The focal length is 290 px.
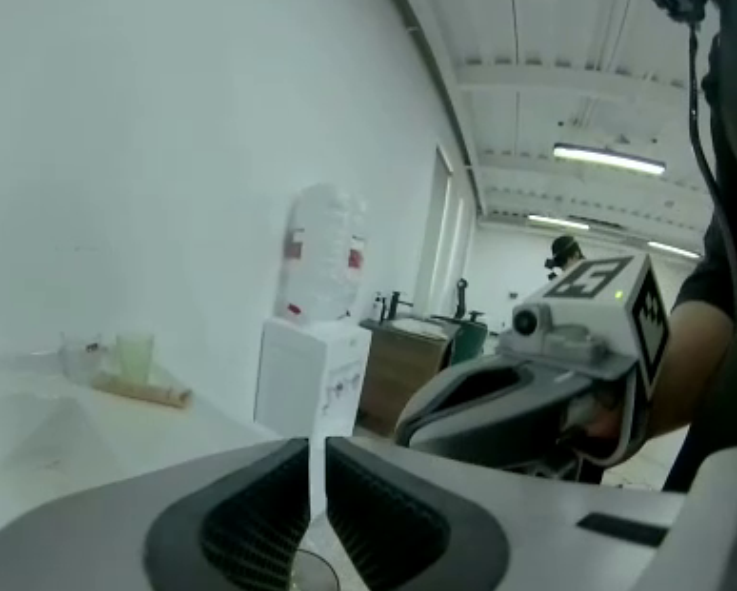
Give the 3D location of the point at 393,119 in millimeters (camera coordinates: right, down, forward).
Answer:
(179, -1070, 1615)

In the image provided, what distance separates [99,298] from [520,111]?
3740 millimetres

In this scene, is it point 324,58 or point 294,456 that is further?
point 324,58

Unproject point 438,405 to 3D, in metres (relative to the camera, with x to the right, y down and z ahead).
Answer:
(0.038, 0.057, 0.146)

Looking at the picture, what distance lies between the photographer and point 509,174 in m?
3.949

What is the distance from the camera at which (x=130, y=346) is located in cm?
44.4

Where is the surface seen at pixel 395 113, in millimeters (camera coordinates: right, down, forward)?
(196, -1126, 1635)

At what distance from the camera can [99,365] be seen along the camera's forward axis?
1.332 feet

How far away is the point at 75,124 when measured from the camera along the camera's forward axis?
0.327 metres

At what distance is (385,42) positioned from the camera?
1400mm

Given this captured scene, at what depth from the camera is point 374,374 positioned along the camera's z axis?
5.453 ft

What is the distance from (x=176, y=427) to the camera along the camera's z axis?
38.1 cm

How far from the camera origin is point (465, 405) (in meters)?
0.138

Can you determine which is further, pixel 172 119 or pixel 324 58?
pixel 324 58

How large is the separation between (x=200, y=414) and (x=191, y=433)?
5.5cm

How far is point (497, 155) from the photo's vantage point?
3.767 m

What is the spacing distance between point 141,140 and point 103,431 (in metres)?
0.601

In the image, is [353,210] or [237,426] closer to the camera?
[237,426]

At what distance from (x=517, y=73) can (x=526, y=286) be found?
3.229 metres

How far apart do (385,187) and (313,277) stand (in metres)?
0.994

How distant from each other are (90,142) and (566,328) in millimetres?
765

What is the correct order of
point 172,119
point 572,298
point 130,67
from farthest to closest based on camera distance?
point 172,119, point 130,67, point 572,298

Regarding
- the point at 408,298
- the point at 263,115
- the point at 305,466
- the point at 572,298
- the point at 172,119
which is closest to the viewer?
the point at 305,466
